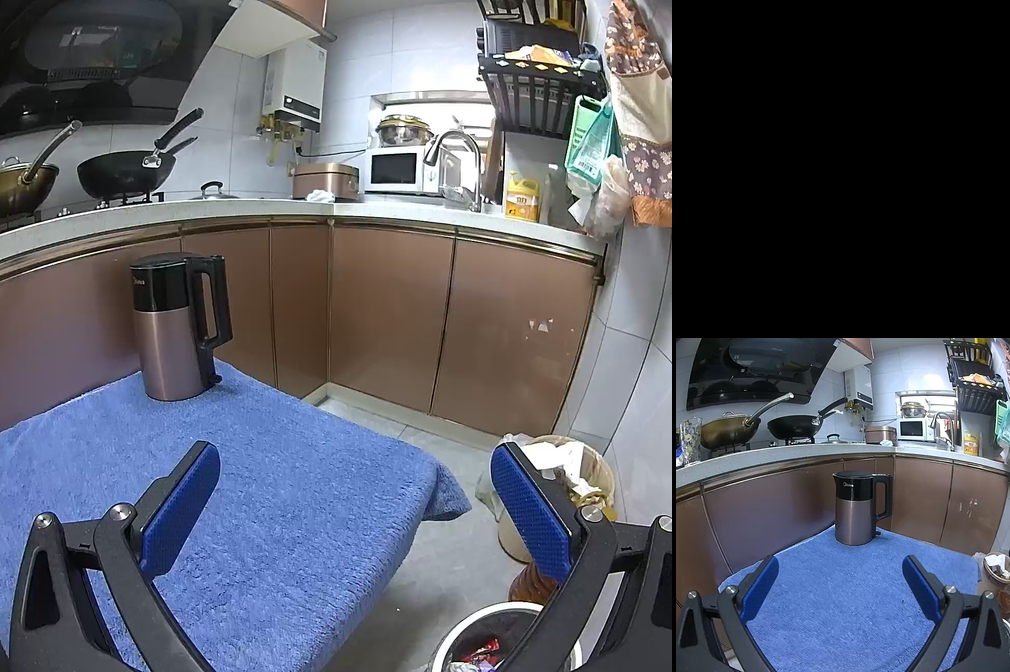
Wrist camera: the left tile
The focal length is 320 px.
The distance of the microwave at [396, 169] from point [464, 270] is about 82.0 cm.
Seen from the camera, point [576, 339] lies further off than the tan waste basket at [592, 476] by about 19.6 cm.
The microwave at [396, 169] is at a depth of 141.4 cm.
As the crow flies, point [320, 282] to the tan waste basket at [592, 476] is 107.0 cm.
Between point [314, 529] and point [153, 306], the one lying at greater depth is point [153, 306].
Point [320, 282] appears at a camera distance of 114.5 cm.
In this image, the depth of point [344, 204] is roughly 105.8 cm.
